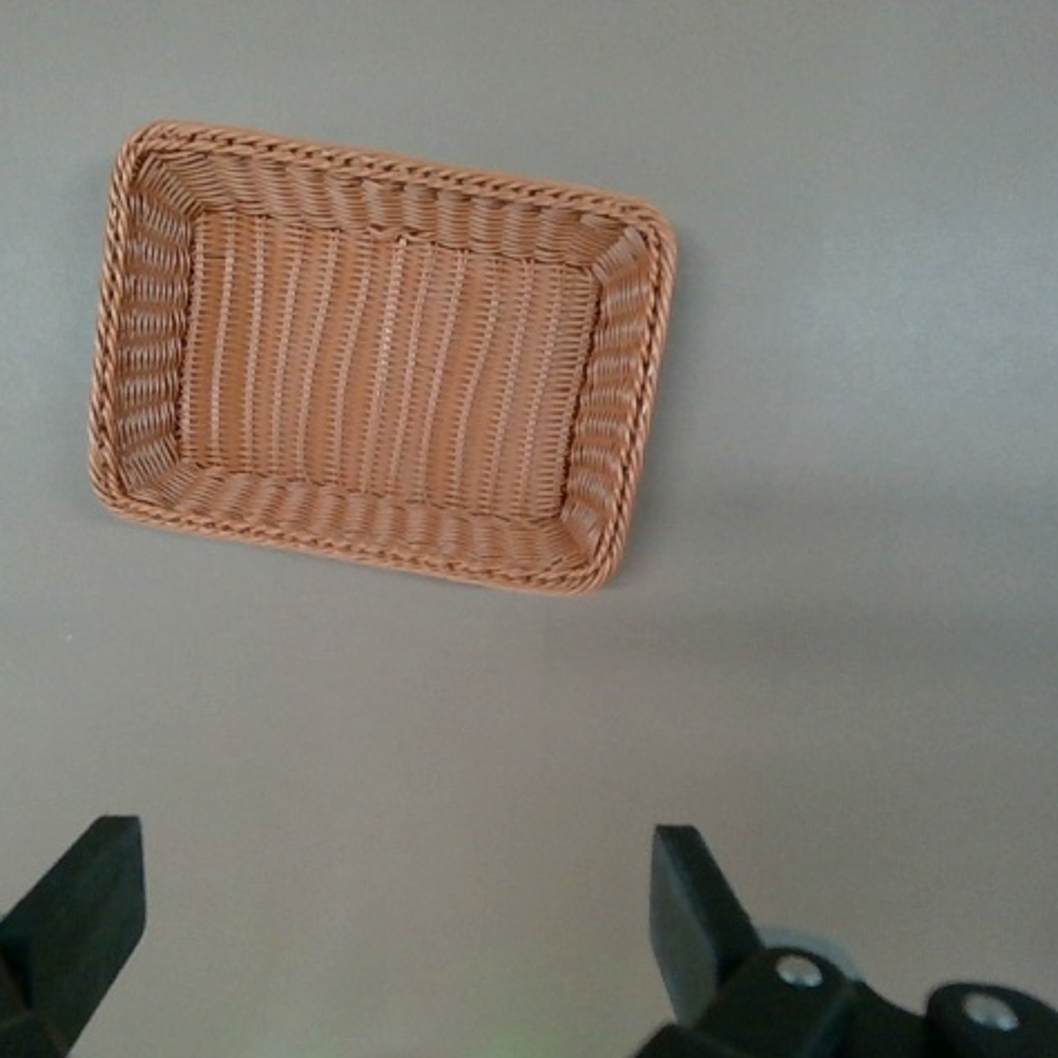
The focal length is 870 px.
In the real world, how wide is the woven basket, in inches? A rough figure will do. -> 10 inches
